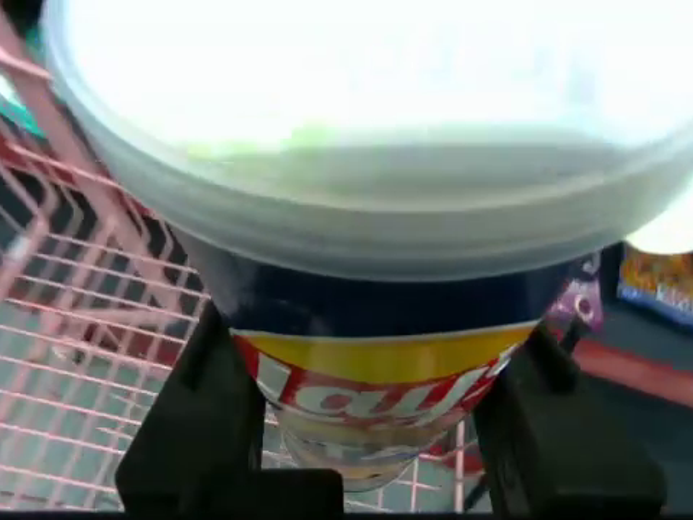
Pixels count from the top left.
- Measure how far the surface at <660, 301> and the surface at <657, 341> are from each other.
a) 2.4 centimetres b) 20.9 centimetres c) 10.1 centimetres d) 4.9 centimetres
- d) 4.9 centimetres
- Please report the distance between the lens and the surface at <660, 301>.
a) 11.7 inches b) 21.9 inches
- b) 21.9 inches
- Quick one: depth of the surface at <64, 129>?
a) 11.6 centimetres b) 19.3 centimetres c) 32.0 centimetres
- c) 32.0 centimetres
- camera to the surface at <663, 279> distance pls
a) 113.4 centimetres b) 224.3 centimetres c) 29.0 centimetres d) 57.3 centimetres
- d) 57.3 centimetres
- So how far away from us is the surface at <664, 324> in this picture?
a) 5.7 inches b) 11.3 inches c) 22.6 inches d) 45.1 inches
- c) 22.6 inches
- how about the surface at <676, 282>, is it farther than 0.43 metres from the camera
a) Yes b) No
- a) Yes
